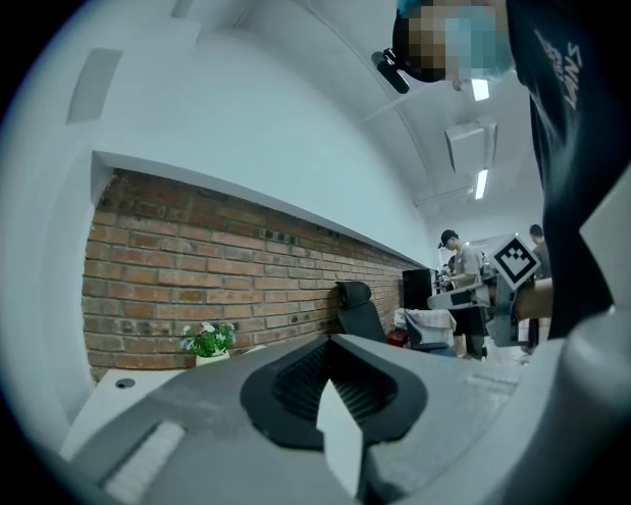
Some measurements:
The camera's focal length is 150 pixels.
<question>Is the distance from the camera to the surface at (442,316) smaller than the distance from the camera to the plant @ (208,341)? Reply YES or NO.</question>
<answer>NO</answer>
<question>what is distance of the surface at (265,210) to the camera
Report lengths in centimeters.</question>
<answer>~72.9 cm</answer>
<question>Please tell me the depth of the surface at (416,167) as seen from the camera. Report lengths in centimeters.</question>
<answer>~226.4 cm</answer>
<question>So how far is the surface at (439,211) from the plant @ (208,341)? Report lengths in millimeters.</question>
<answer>~5356 mm</answer>
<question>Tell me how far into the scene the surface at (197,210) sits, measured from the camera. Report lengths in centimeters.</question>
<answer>~52.0 cm</answer>
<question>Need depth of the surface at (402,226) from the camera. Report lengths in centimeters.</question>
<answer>~180.0 cm</answer>
